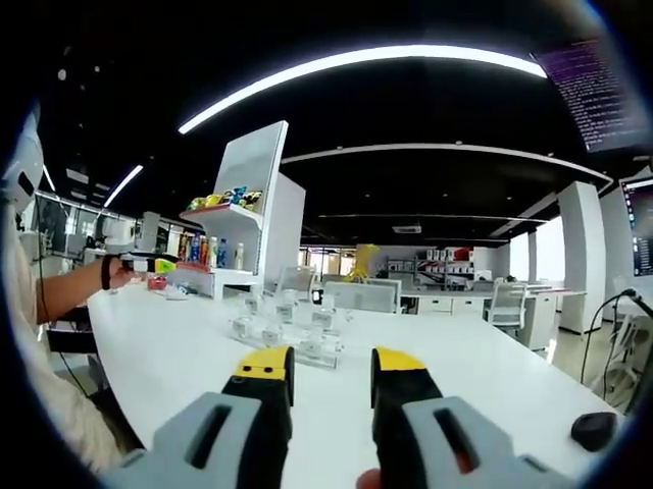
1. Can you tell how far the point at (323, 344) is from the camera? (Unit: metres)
0.44 m
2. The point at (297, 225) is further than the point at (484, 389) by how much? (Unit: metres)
3.70 m
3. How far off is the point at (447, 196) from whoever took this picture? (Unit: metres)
4.00 m
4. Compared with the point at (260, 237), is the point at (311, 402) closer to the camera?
yes
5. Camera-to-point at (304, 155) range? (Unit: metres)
3.20 m
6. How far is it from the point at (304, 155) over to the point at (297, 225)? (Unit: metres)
1.33 m
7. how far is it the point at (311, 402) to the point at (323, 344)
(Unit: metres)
0.17 m
